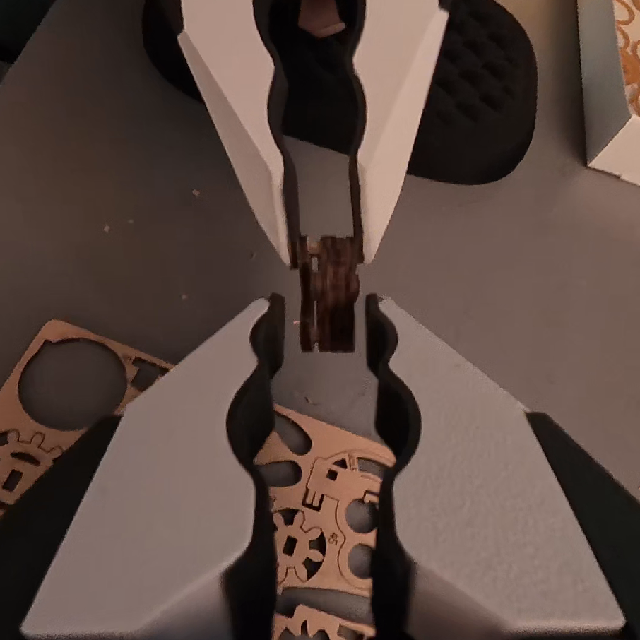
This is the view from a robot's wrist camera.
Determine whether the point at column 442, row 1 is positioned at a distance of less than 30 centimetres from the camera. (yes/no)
yes

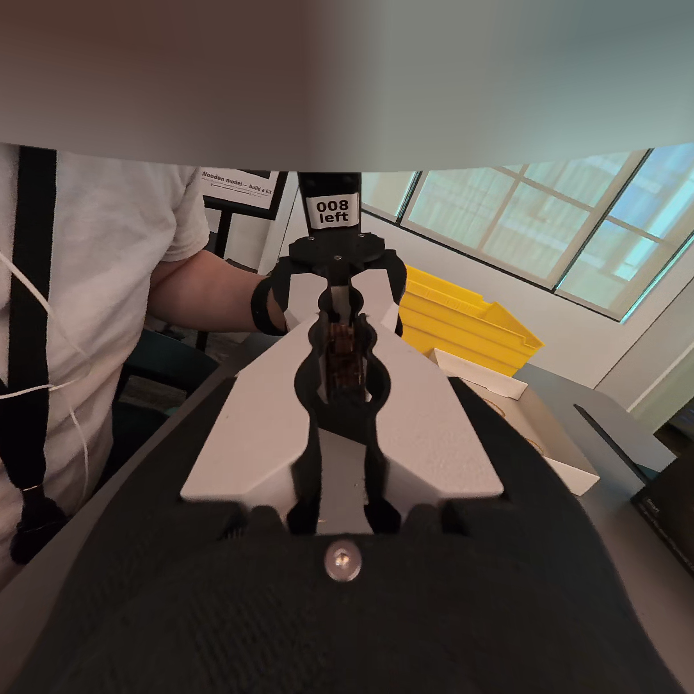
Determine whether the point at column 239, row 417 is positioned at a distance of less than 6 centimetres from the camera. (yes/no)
no

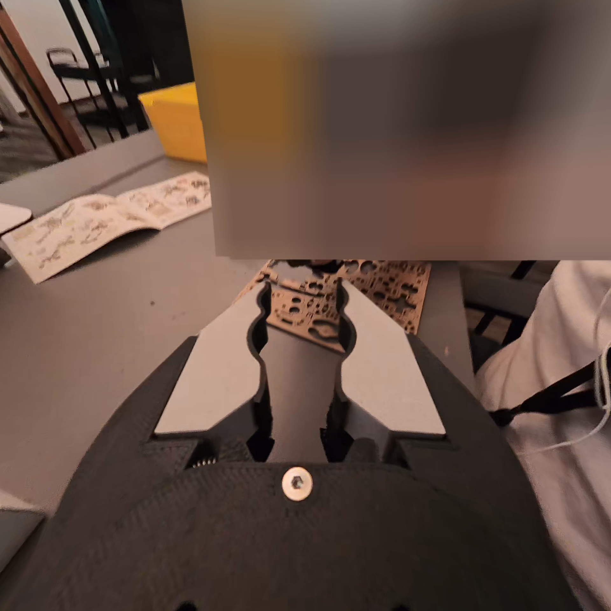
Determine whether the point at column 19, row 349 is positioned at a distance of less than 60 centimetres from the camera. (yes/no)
yes

